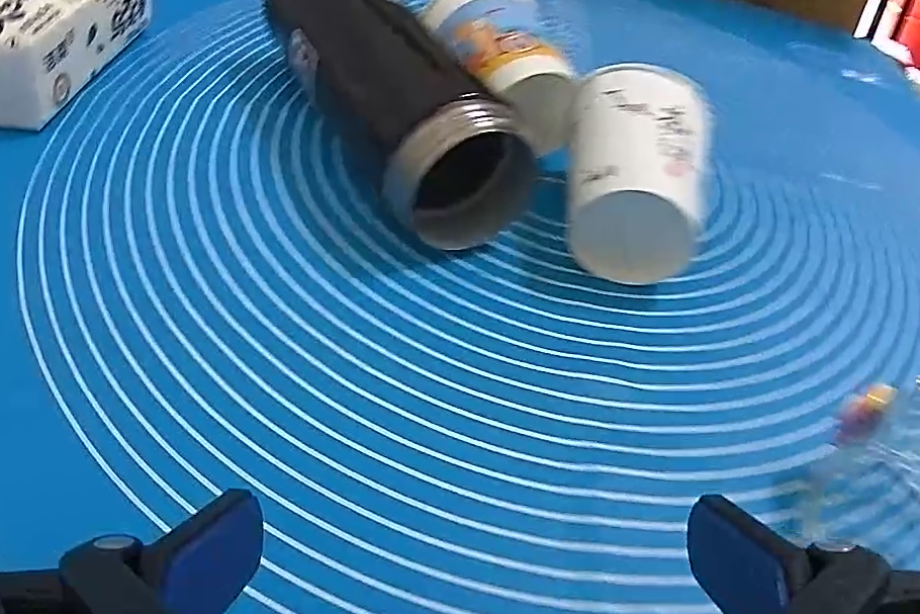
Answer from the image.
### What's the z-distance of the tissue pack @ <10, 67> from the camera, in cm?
30.1 cm.

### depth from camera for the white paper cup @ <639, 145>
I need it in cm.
28.6 cm.

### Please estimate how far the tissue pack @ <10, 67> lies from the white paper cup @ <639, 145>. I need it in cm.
29.6 cm.

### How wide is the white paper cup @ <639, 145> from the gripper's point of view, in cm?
5.4 cm.

